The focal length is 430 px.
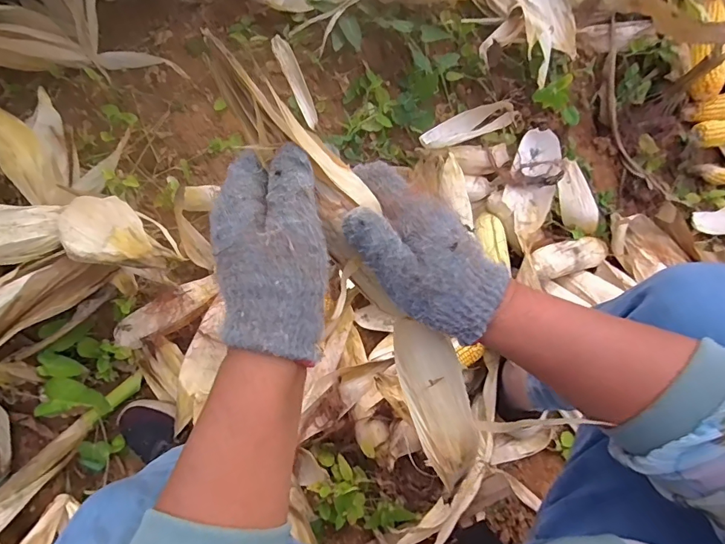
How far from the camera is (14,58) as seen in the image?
709 millimetres

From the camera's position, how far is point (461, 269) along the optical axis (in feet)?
0.96

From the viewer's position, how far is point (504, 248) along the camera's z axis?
30.40 inches

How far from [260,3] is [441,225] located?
77.7cm

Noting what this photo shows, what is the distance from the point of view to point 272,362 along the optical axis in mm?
246

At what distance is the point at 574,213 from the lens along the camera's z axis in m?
0.84

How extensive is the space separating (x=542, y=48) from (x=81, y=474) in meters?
1.05

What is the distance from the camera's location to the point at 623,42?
86.7 centimetres

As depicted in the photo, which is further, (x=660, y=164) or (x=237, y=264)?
(x=660, y=164)

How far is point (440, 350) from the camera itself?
0.36 metres

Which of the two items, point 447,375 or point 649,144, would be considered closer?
point 447,375

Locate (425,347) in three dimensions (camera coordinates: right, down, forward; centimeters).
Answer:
(5.1, 6.3, 36.5)

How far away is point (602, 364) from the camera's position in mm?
290

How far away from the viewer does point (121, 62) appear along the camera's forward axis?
788 millimetres

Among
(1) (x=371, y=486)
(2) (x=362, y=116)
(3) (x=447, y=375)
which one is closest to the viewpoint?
(3) (x=447, y=375)

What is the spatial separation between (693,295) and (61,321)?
74.6 centimetres

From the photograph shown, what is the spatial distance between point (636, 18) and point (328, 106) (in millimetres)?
620

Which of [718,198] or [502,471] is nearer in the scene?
[502,471]

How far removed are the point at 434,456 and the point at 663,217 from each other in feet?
2.51

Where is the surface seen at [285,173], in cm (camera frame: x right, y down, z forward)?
(-4.7, -6.0, 25.9)

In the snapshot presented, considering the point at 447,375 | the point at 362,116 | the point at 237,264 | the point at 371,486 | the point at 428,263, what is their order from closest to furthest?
the point at 237,264, the point at 428,263, the point at 447,375, the point at 371,486, the point at 362,116

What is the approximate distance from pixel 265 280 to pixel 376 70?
695 millimetres

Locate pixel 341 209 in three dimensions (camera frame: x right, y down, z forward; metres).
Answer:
(-0.015, -0.041, 0.286)
